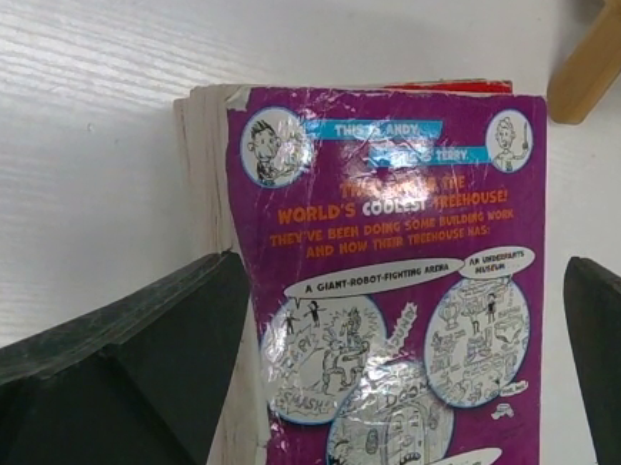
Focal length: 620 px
Question: Is it the point at x=496, y=231 or the point at x=467, y=9 that's farther from the camera?
Answer: point at x=467, y=9

Question: Need the closer of the point at x=571, y=66 and the point at x=544, y=450 to the camera.
Answer: point at x=571, y=66

Question: How far is the point at x=436, y=72 from where the picture was taken in m? No need to be exact. Just the number.
Answer: 0.33

Question: Calculate the distance from the point at x=436, y=72 to the point at x=467, y=9. Measure in m. No need to be exact. Just the number.
Answer: 0.04

Question: The point at x=66, y=430 further away than the point at x=319, y=20? True or false?
Answer: false

Question: The point at x=319, y=20 is how far from the point at x=544, y=450 in m? No need to be exact. Just the number.
Answer: 0.30

